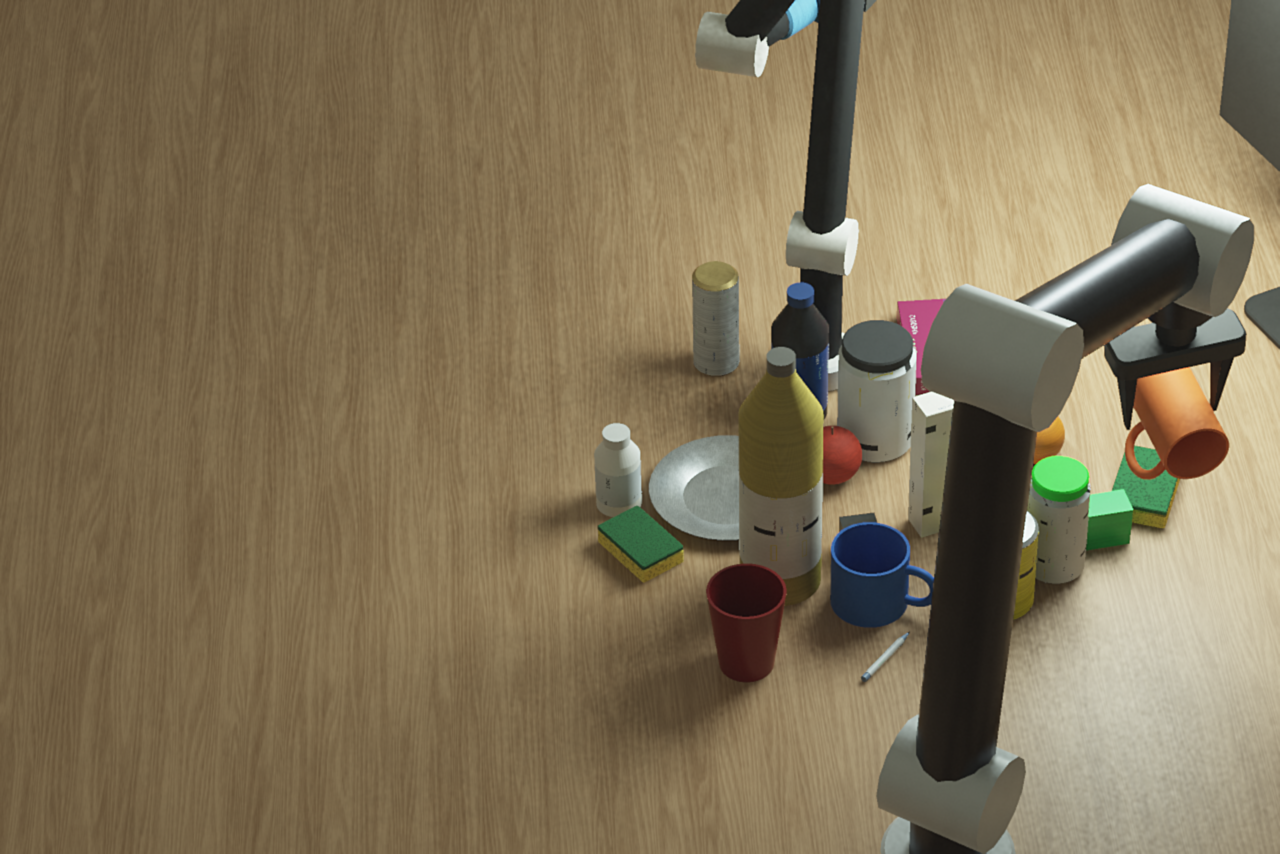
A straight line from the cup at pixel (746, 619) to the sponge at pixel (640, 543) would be 0.24 metres long.
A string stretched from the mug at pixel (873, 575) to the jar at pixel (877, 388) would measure 0.26 metres.
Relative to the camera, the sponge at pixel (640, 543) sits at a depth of 3.75 metres.
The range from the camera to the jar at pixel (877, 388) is 3.80 metres.
